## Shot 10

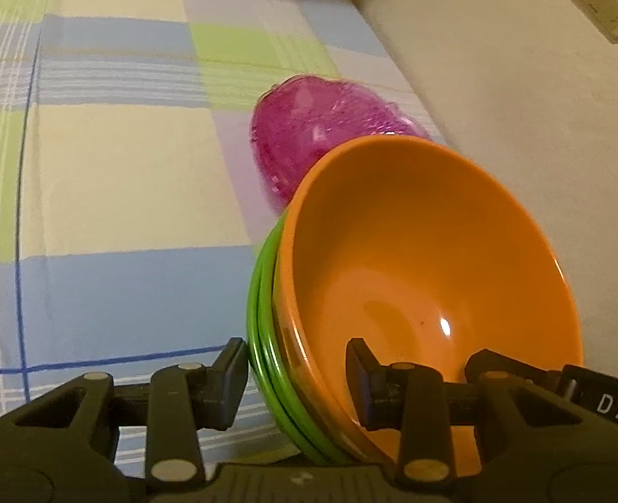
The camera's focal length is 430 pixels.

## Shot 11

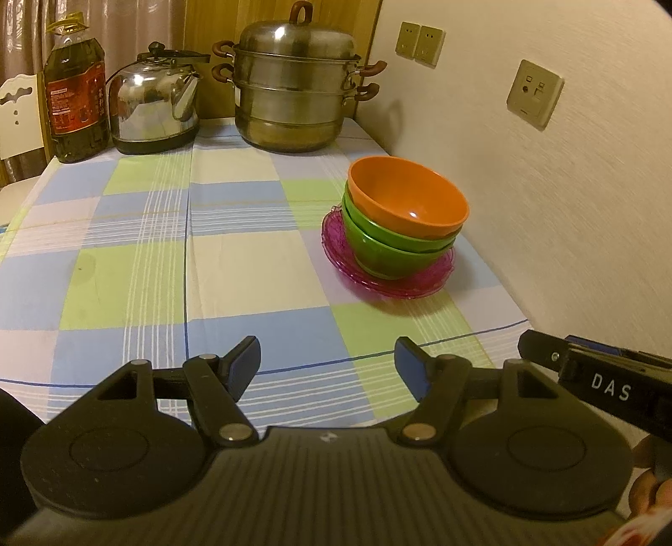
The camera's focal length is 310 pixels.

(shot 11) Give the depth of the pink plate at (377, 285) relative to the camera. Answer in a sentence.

The distance between the lens and the pink plate at (377, 285) is 0.369 m.

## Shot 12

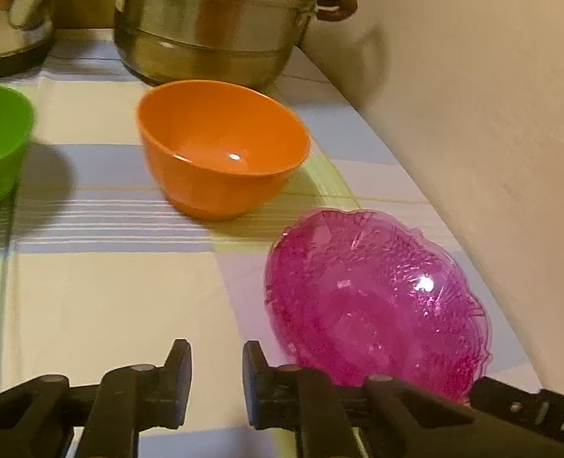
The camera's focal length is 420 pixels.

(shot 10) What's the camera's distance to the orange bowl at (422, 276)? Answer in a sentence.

The camera sees the orange bowl at (422, 276) at a depth of 0.220 m.

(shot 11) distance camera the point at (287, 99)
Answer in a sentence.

Measured from the camera, the point at (287, 99) is 0.563 m away.

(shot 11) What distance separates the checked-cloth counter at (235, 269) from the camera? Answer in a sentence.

The distance from the camera to the checked-cloth counter at (235, 269) is 0.403 m.

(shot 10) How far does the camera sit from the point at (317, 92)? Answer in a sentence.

The estimated depth of the point at (317, 92) from the camera is 0.388 m.

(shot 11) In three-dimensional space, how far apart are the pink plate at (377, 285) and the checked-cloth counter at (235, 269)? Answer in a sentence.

The actual distance between the pink plate at (377, 285) and the checked-cloth counter at (235, 269) is close to 0.186 m.

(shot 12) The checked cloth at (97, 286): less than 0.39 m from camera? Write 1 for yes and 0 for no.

1

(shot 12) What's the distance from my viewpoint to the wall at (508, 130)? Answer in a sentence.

By my estimate, the wall at (508, 130) is 0.404 m from the camera.

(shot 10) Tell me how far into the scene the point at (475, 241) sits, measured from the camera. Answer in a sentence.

The distance between the lens and the point at (475, 241) is 0.206 m.

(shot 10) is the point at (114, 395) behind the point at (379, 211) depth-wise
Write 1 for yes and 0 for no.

0

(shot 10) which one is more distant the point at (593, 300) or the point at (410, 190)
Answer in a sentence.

Of the point at (593, 300) and the point at (410, 190), the one farther from the camera is the point at (593, 300).

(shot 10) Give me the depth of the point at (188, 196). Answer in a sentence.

The distance between the lens and the point at (188, 196) is 0.326 m.

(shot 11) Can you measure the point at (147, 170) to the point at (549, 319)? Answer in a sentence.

A straight line from the point at (147, 170) to the point at (549, 319) would be 0.771 m long.

